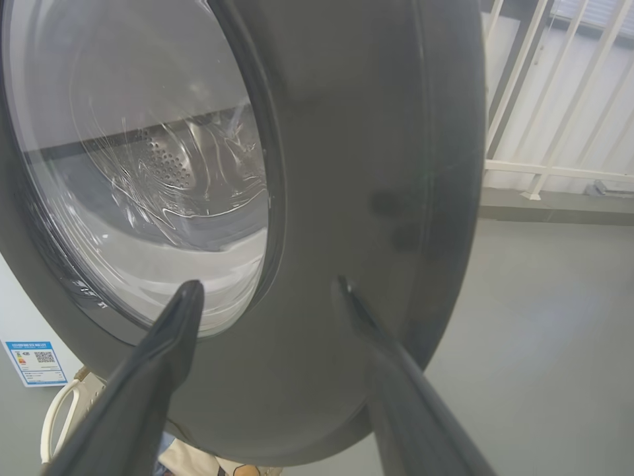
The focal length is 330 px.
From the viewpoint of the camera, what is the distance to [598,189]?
1688 millimetres

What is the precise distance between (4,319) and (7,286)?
0.214ft

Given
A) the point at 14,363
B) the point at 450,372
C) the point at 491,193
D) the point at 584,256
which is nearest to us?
the point at 14,363

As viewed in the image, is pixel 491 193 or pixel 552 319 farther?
pixel 491 193

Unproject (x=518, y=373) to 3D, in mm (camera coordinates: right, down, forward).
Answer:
(428, 291, 750)

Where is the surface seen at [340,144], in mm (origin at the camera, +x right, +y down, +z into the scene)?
(9, -36, 129)

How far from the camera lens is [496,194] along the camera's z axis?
1.627 m

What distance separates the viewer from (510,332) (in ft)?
2.855

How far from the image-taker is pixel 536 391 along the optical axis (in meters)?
0.716

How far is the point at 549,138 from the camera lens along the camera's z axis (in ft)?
4.842

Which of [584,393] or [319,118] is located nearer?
[319,118]

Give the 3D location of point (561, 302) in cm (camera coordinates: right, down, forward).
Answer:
(71.6, 19.0, 103.8)

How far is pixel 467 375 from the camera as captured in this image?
71.9cm

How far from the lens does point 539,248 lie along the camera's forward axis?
4.397 feet

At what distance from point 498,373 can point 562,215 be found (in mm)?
1151

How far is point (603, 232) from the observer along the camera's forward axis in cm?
160.0

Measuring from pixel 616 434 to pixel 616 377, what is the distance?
0.187 metres

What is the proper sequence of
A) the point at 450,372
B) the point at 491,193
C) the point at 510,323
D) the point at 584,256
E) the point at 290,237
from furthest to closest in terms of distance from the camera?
the point at 491,193
the point at 584,256
the point at 510,323
the point at 450,372
the point at 290,237

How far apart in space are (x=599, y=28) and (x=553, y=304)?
3.441 ft

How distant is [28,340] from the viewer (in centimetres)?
42.7

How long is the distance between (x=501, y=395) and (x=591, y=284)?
2.409 feet

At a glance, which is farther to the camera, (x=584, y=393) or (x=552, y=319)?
(x=552, y=319)

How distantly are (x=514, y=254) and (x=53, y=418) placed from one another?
54.04 inches
